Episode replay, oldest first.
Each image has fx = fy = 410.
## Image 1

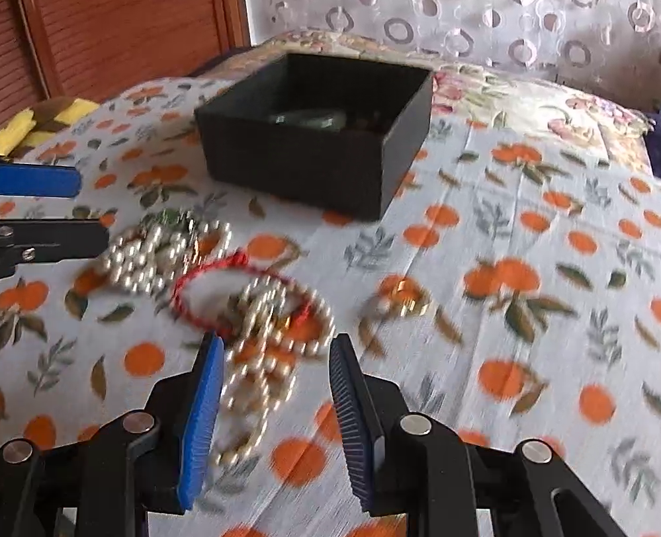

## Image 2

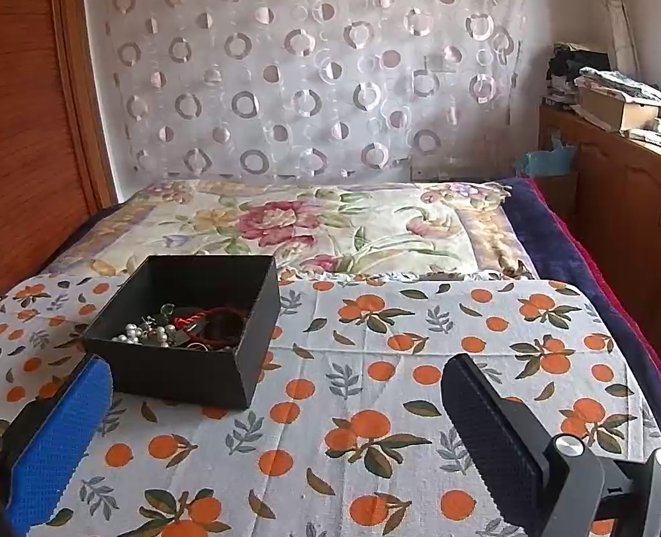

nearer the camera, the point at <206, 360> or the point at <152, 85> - the point at <206, 360>
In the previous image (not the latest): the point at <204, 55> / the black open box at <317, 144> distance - 122.3 cm
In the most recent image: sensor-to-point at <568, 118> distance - 163.5 cm
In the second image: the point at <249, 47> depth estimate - 183.7 cm
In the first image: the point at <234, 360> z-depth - 17.2 cm
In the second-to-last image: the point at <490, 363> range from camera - 17.2 cm
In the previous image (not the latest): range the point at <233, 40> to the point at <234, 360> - 143.1 cm
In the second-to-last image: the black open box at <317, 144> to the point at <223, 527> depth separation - 8.9 cm
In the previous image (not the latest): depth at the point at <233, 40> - 127.7 cm
